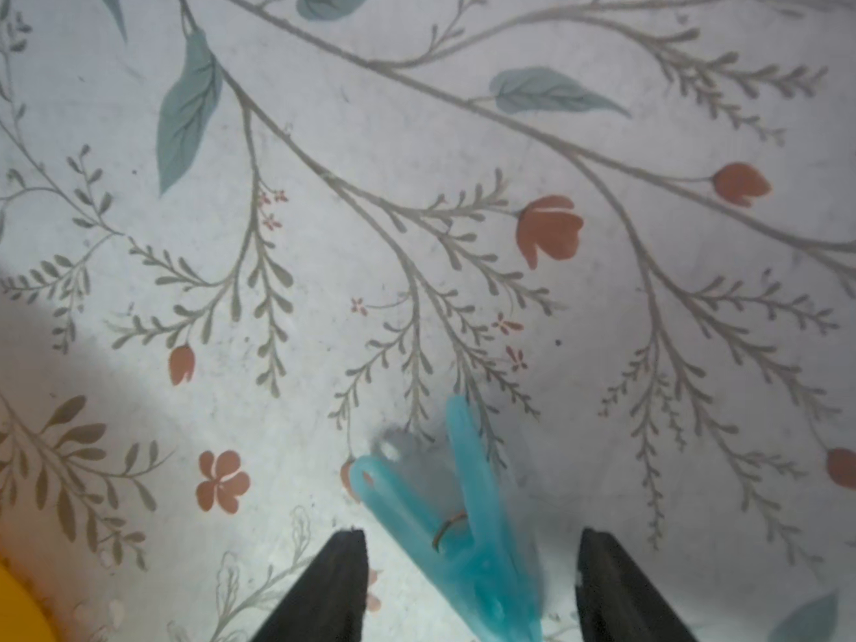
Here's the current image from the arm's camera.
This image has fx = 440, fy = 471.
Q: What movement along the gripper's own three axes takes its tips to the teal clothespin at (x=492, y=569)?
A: Right 0.5 centimetres / down 0.6 centimetres / forward 0.3 centimetres
